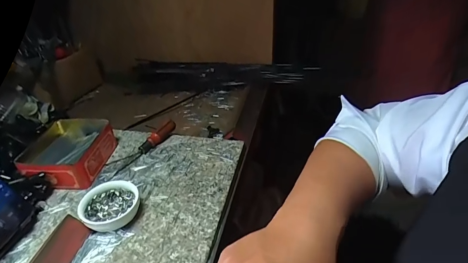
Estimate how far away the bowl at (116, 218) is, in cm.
39.2
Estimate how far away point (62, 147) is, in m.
0.461
